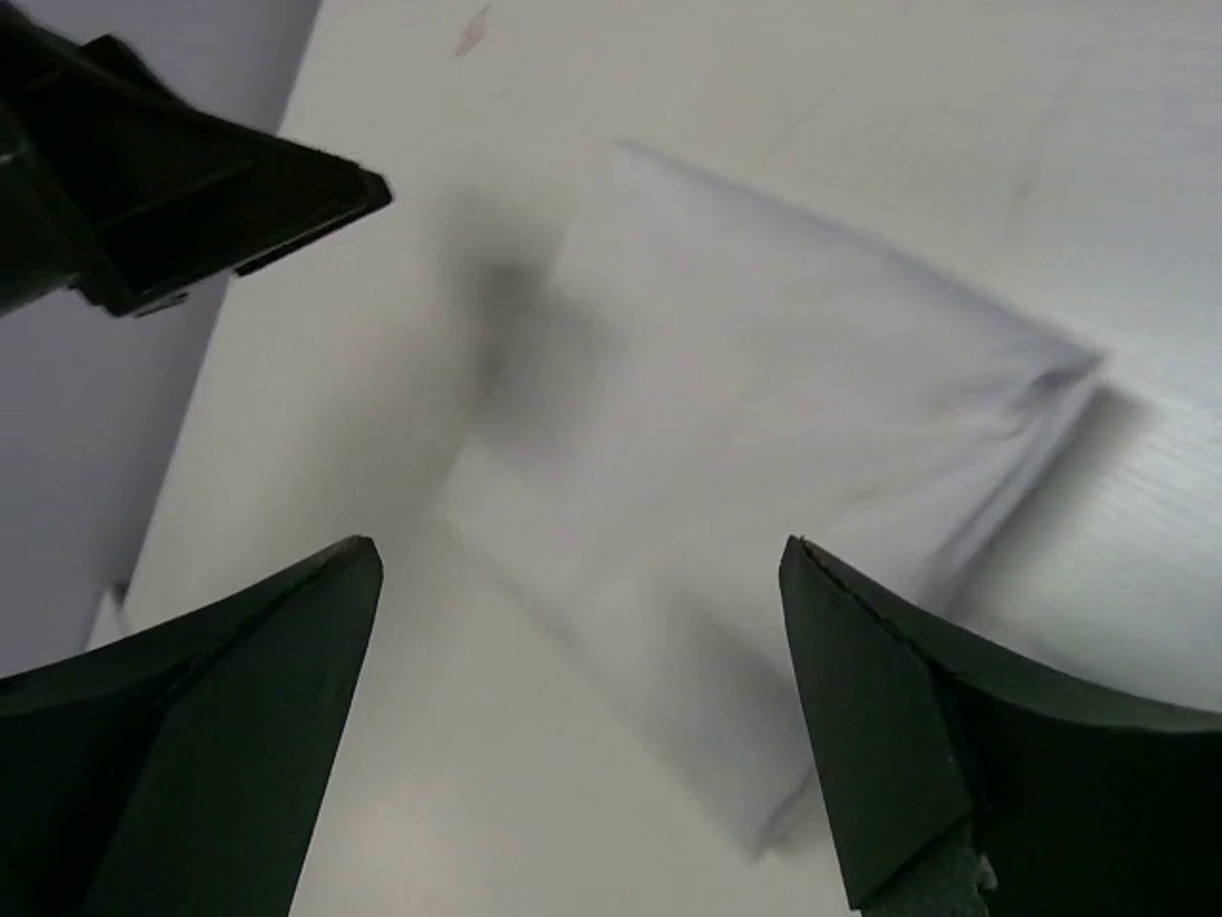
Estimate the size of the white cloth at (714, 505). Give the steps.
Physical span ≈ 21.9 cm
Endpoints: (606, 688), (873, 242)
Span in the image = sqrt((873 - 606)^2 + (688 - 242)^2) = 520 px
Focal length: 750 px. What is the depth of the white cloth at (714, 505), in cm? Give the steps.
Distance from the camera = focal length * physical span / span in the image = 750 * 21.9 / 520 = 31.6 cm
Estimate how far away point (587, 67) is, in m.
0.406
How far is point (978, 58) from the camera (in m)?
0.264
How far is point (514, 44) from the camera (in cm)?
45.4
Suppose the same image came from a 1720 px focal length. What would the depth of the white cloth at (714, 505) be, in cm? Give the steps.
Distance from the camera = focal length * physical span / span in the image = 1720 * 21.9 / 520 = 72.4 cm
